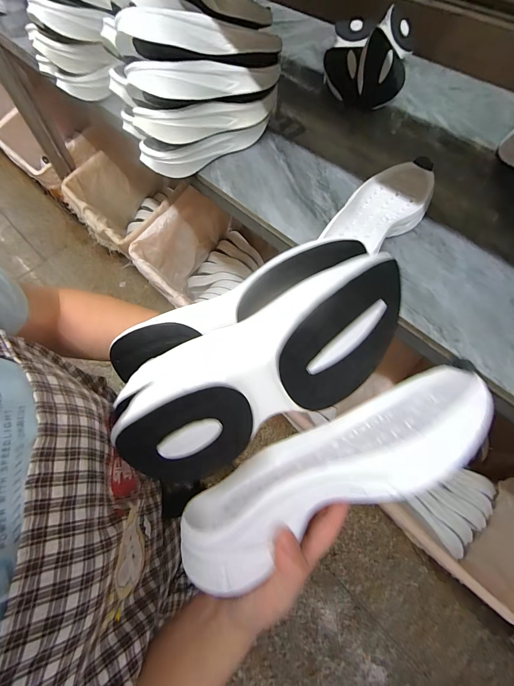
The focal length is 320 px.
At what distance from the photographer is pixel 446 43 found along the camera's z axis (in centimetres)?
117.9

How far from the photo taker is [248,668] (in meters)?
0.953

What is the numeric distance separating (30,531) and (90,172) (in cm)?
151.3

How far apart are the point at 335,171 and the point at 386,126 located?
19.6cm

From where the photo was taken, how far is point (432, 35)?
1.181 metres

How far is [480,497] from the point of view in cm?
95.7

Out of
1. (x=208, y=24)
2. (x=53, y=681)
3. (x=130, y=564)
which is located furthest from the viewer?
(x=208, y=24)

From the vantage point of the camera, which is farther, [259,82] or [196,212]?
[196,212]

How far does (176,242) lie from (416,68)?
0.838m

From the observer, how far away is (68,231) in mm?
1840

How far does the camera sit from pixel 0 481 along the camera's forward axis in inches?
7.21

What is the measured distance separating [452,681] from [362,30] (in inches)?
67.87

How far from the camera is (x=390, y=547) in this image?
3.619 feet

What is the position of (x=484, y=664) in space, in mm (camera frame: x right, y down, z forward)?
(677, 961, 955)

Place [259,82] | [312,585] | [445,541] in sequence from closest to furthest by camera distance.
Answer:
1. [259,82]
2. [445,541]
3. [312,585]

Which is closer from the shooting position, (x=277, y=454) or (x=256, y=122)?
(x=277, y=454)

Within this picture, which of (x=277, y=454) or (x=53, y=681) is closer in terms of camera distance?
(x=53, y=681)

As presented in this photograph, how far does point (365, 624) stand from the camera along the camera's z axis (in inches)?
39.61

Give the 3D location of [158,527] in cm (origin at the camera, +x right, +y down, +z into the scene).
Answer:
(-10.6, 19.8, 33.4)

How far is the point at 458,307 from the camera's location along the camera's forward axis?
0.464 m

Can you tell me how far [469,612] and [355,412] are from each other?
116.7cm

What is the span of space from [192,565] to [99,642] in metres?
0.074

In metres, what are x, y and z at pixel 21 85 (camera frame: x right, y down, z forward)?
(-0.819, -0.892, 1.094)
